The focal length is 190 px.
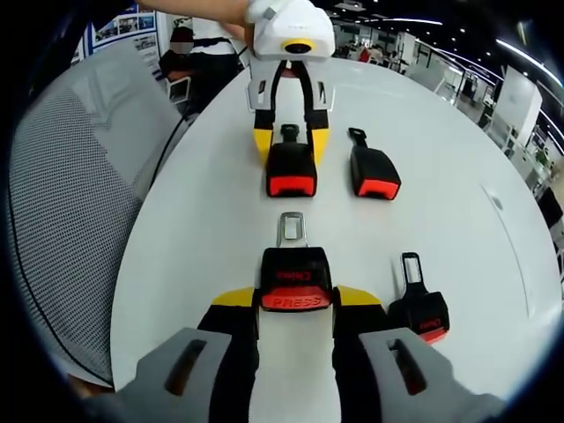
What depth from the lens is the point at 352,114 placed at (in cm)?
34.0

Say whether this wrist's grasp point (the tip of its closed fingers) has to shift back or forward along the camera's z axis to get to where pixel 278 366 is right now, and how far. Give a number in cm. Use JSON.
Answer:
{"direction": "back", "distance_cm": 2.6}

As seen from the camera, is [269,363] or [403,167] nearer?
[269,363]

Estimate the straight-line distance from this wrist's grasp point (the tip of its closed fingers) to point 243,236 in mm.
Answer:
71

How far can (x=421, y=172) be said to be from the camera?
0.772 ft

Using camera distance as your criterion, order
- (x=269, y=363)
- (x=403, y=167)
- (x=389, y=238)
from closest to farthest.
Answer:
(x=269, y=363), (x=389, y=238), (x=403, y=167)

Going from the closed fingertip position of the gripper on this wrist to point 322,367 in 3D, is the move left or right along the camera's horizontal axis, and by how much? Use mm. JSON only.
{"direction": "right", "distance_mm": 21}

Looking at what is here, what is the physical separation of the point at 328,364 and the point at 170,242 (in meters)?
0.18

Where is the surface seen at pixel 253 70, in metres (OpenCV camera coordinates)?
(-0.036, -0.145, 0.152)

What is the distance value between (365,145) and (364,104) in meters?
0.23

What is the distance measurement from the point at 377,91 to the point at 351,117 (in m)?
0.30

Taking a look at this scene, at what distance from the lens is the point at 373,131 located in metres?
0.30

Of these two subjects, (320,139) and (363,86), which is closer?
(320,139)

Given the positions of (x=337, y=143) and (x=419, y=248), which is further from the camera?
(x=337, y=143)

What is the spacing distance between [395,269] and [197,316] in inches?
6.94

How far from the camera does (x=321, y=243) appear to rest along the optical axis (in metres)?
0.16

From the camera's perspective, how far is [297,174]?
0.17 metres

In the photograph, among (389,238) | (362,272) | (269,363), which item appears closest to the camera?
(269,363)

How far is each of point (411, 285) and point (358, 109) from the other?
1.236 feet

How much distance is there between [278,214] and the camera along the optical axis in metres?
0.18

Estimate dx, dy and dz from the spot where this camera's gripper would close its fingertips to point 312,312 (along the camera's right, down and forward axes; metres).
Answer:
(0.015, 0.017, 0.001)

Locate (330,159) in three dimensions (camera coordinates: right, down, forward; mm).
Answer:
(58, -68, 240)

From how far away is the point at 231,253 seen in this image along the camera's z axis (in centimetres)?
15.7

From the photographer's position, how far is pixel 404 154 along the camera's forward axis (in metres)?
0.26

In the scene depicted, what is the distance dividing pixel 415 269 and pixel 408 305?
5.4cm

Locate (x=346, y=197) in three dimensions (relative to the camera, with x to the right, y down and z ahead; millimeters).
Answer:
(65, -13, 198)

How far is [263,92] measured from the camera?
0.554 feet
